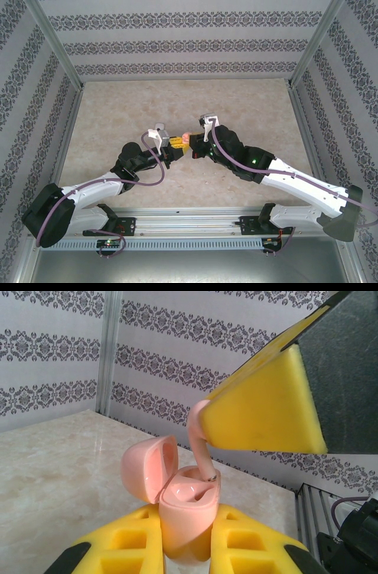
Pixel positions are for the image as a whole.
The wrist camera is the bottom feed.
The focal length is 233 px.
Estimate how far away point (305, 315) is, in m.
0.56
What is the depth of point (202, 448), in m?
0.09
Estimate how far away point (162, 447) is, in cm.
9.2
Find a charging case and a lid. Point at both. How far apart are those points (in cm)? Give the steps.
Charging case: at (186, 512), depth ≈ 7.3 cm
Lid: at (147, 467), depth ≈ 7.9 cm
Gap across the image ≈ 1.8 cm
Depth gap = 7.9 - 7.3 = 0.6 cm
Straight-line distance = √(gap across the image² + depth gap²) = √(1.8² + 0.6²) = 1.9 cm
